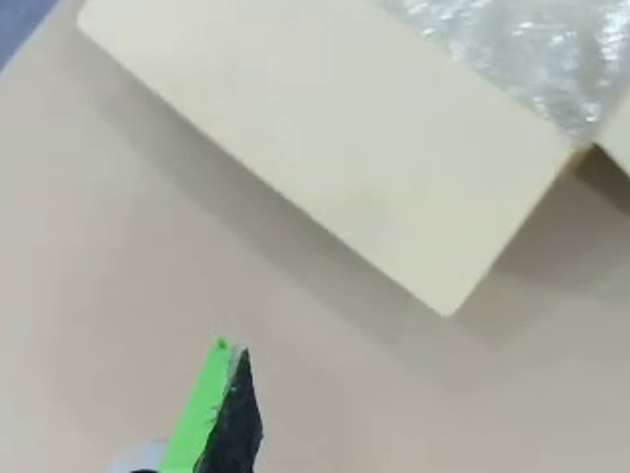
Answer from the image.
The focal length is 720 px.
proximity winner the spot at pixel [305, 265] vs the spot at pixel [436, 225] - The spot at pixel [436, 225]
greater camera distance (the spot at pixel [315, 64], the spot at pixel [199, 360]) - The spot at pixel [199, 360]
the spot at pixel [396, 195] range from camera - 420 millimeters
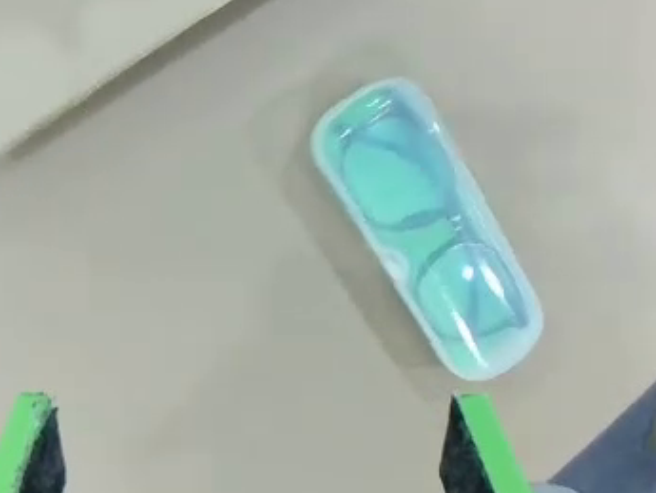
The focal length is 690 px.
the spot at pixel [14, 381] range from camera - 304 millimeters
